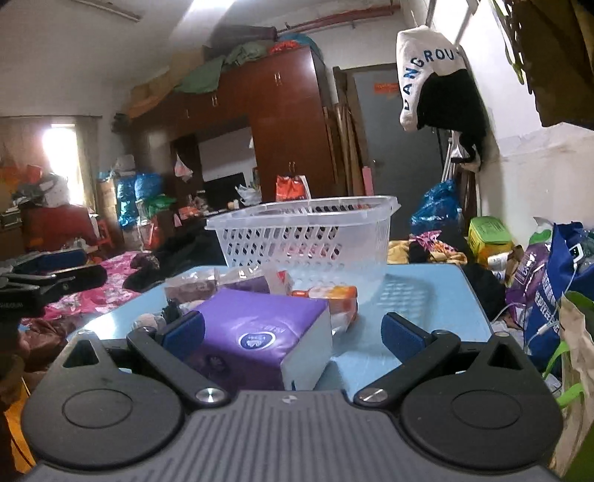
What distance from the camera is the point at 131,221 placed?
3.010 meters

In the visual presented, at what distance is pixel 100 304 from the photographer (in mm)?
1051

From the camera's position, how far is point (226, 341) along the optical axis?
18.7 cm

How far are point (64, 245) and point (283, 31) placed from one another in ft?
11.576

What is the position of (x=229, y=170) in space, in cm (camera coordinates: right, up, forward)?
(-86.2, 90.3, 340.5)

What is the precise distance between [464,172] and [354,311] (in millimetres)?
1692

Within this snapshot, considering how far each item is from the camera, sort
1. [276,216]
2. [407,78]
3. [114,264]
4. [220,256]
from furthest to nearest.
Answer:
[114,264] → [220,256] → [407,78] → [276,216]

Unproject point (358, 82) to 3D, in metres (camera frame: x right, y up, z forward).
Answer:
(0.647, 1.656, 2.505)

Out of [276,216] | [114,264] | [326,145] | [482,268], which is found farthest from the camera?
[326,145]

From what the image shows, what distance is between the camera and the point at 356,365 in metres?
0.239

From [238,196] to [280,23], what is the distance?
89.88 inches

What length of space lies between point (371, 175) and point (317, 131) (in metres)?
0.714

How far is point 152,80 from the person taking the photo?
9.911 feet

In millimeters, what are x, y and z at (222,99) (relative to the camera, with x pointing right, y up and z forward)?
(-827, 1580, 2717)

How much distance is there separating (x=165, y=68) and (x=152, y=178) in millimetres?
1817

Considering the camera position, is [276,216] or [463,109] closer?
[276,216]

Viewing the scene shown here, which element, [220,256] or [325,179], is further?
[325,179]

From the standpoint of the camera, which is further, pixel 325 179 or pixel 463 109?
pixel 325 179

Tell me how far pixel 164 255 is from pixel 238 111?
188.4 centimetres

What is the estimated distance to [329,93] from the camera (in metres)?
2.746

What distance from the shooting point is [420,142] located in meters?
2.487

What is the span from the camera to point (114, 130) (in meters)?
3.267

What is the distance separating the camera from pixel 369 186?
2.788 metres
